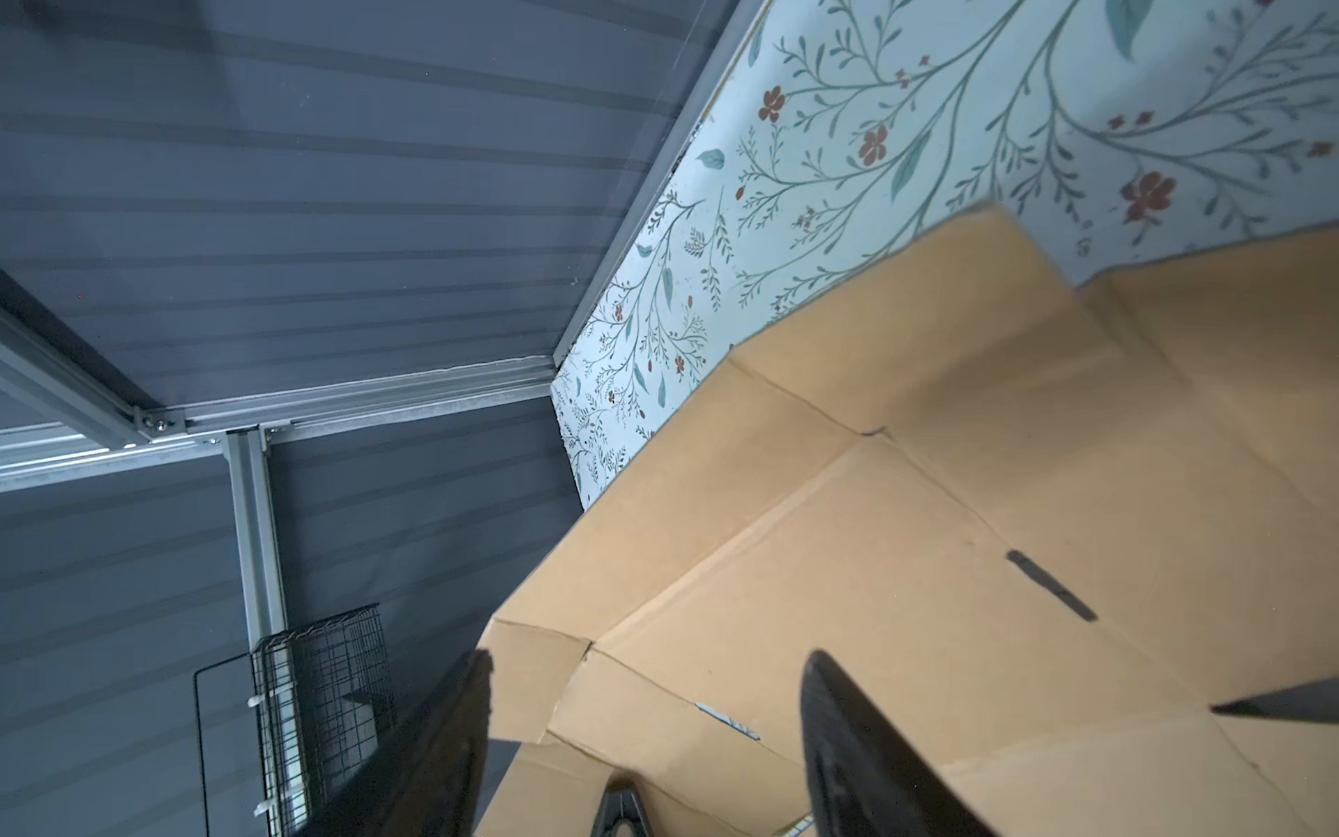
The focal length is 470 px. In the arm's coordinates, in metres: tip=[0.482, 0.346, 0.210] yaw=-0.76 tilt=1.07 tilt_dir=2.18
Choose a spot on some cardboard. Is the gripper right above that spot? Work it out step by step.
Cardboard: pixel (876, 565)
Where the gripper would land: (930, 535)
Gap right in the image ~ -0.012 m
Gap up in the image ~ -0.016 m
Image right, in the arm's axes = (cos(yaw), sin(yaw)) = (cos(-0.76), sin(-0.76)) = (0.725, -0.689)
Image up, in the arm's axes = (-sin(yaw), cos(yaw)) = (0.689, 0.725)
Move = gap right * image right + gap up * image up = -0.012 * (0.725, -0.689) + (-0.016) * (0.689, 0.725) = (-0.020, -0.003) m
Target = tip + move = (0.482, 0.346) + (-0.020, -0.003) = (0.462, 0.343) m
Distance to move = sqrt((-0.020)**2 + (-0.003)**2) = 0.02022 m
Lined up (within 0.02 m)? 0.02022 >= 0.02, so no
